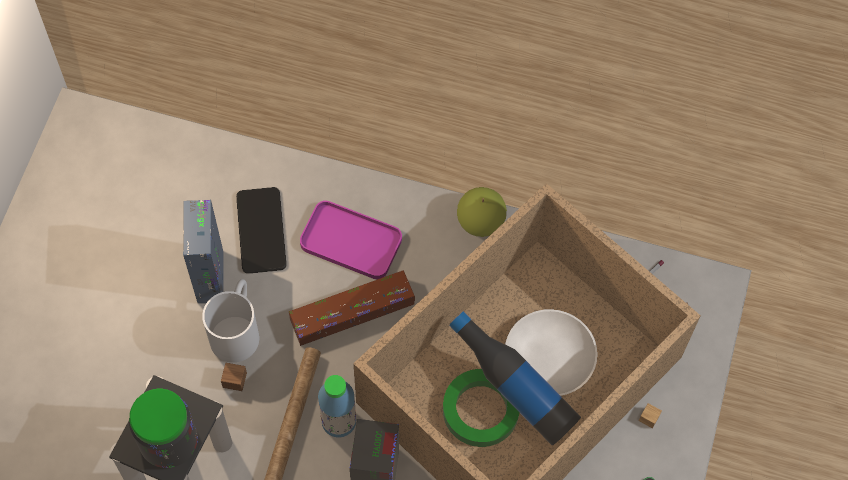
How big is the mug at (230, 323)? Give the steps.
Real size ≈ 11.0 cm
Edges: (222, 292), (240, 361)
Size in the image = √((240 − 222)² + (361 − 292)²) = 71 px
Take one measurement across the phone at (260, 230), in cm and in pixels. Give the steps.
Real size ≈ 6.7 cm
Edges: (239, 232), (282, 228)
Size in the image = √((282 − 239)² + (232 − 228)²) = 43 px
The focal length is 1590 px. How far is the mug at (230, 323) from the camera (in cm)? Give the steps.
Depth = focal length × real size / size in the image = 1590 × 11.0 / 71 = 246.3 cm
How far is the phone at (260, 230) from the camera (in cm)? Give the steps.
Depth = focal length × real size / size in the image = 1590 × 6.7 / 43 = 247.7 cm
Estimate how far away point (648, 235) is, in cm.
331.9
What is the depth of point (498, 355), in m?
2.31
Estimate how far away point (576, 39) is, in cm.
351.7
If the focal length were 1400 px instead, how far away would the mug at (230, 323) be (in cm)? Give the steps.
Depth = focal length × real size / size in the image = 1400 × 11.0 / 71 = 216.9 cm
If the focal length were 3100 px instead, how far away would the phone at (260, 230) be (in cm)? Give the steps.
Depth = focal length × real size / size in the image = 3100 × 6.7 / 43 = 483.0 cm
